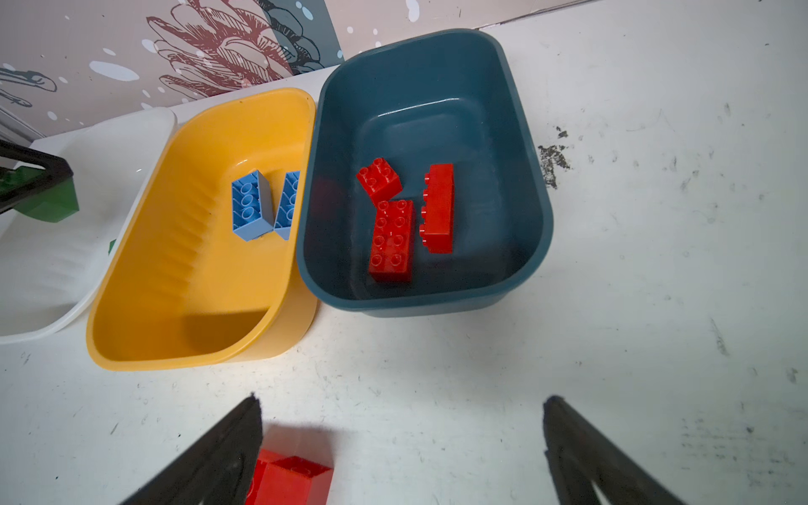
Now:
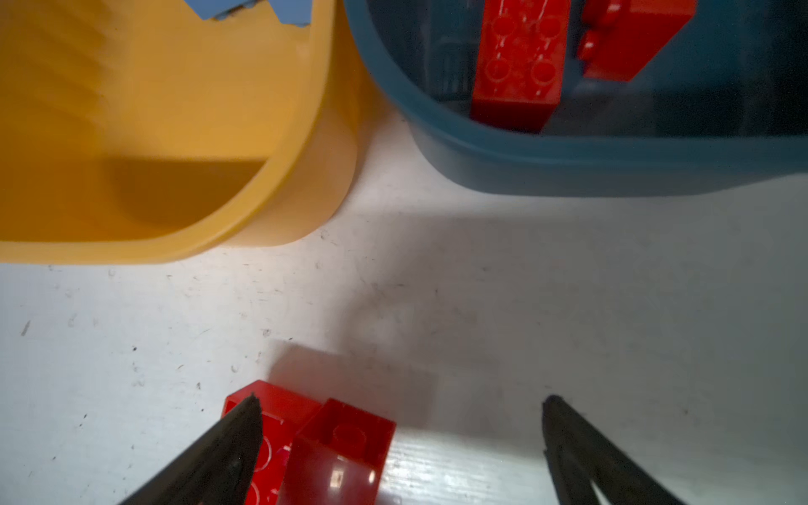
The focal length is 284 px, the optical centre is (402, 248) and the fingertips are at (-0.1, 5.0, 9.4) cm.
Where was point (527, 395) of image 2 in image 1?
[410, 439]
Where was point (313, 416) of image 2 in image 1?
[282, 460]
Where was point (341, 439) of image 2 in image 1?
[295, 468]
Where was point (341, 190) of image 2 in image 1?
[305, 322]
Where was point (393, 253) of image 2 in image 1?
[336, 357]
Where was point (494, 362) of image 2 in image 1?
[391, 419]
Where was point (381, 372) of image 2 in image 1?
[326, 434]
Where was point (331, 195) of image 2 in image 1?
[299, 326]
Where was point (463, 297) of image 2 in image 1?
[374, 380]
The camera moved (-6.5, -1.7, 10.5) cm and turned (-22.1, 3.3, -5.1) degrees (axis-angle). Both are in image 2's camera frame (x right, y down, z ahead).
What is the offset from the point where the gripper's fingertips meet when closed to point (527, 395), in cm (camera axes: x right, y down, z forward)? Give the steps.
Match in image 1: (410, 439)
Lens distortion: small
Corrected for the turn = (410, 439) rotated by (22.1, -3.3, 5.1) degrees = (383, 307)
Shift in x = 383 - 527 = -144 px
Pixels from centre = 383 - 402 = -19 px
Depth = (focal length · move right - pixels from centre · move ahead) / shift = (284 · (-6.5) - (-19) · 10.5) / (-144) = (-1846 - (-199.5)) / (-144) = -1646.5 / (-144) = 11.4 cm
Right of the camera ≈ 5.1 cm
Down from the camera ≈ 5.6 cm
From the fingertips = (right, down, depth) - fingertips = (5.1, 5.6, 11.4) - (-0.1, 5.0, 9.4) = (5.2, 0.6, 2.0) cm
Between the fingers? no
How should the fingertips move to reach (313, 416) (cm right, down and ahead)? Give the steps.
Match in image 1: (282, 460)
Lens distortion: small, but non-square pixels can throw off triangulation
Depth by eye ≈ 10.9 cm
Right of the camera ≈ -3.4 cm
Down from the camera ≈ 6.1 cm
From the fingertips = (right, down, depth) - fingertips = (-3.4, 6.1, 10.9) - (-0.1, 5.0, 9.4) = (-3.3, 1.1, 1.5) cm
Between the fingers? maybe
